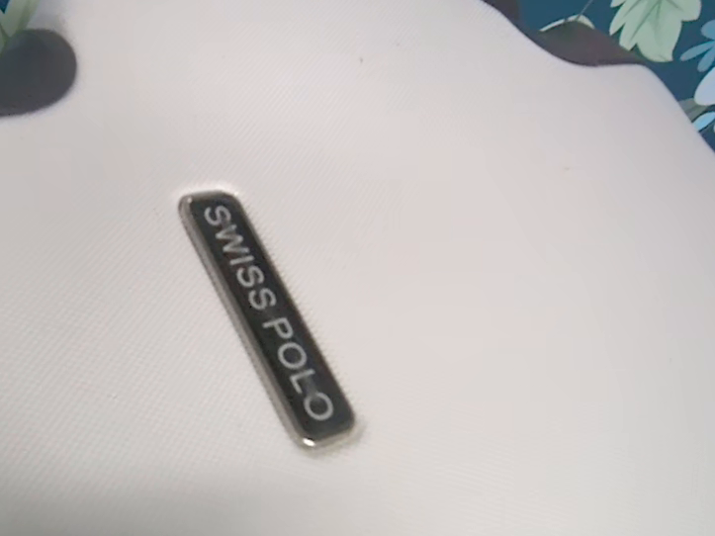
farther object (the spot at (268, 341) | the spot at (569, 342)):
The spot at (569, 342).
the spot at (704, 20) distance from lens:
437 mm.
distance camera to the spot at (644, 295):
190 mm.
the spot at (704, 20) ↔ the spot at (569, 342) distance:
324 mm.
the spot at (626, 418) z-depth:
161 mm.
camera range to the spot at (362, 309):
143 mm.
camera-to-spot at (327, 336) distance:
135 mm.
